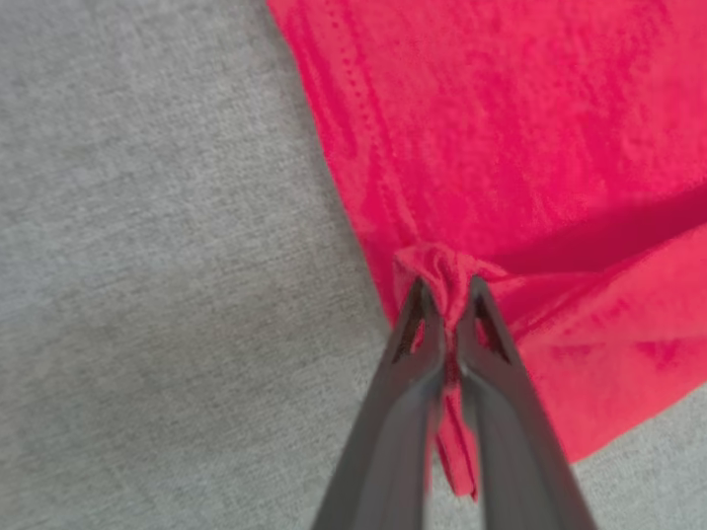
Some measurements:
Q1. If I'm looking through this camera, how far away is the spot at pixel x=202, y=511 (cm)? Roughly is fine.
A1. 13

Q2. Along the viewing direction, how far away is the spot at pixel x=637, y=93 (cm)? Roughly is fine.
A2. 12

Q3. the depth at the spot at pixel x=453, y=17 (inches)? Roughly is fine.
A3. 4

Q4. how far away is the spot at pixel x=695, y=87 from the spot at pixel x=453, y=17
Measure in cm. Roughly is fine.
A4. 8

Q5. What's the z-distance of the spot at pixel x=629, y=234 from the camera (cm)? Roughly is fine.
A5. 13

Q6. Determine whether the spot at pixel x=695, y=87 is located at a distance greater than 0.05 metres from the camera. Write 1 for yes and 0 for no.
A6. 1

